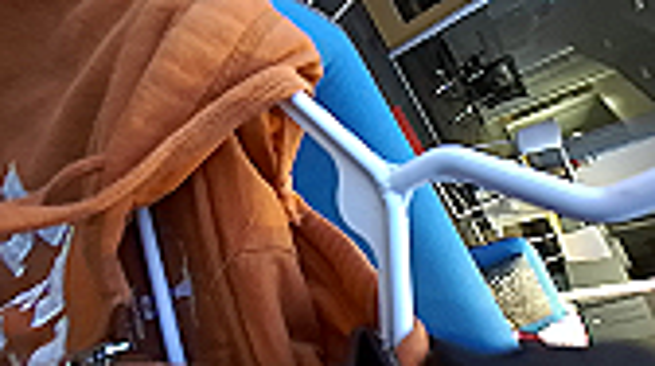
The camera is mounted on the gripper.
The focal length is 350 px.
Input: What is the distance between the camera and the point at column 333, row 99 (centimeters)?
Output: 65.0 cm.
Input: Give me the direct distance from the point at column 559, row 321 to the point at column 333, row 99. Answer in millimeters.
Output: 1443 mm.
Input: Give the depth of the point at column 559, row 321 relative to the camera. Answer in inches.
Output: 57.1 in.
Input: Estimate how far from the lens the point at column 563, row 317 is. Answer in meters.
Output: 1.446 m.
